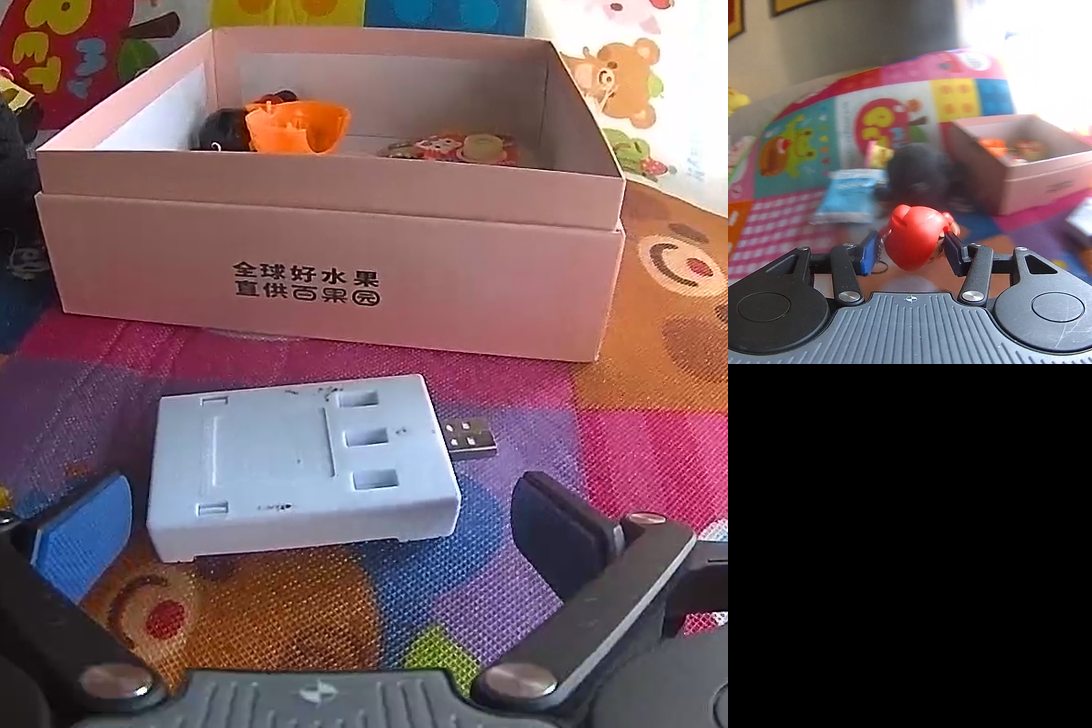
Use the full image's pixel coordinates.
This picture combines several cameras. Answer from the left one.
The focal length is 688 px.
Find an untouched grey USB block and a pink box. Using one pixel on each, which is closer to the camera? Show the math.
Untouched grey USB block: pixel (301, 470), depth ≈ 16.7 cm
Pink box: pixel (328, 284), depth ≈ 22.4 cm
Depths: 16.7 < 22.4
Answer: untouched grey USB block
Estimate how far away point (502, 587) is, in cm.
15.5
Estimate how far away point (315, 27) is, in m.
0.362
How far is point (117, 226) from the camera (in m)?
0.227
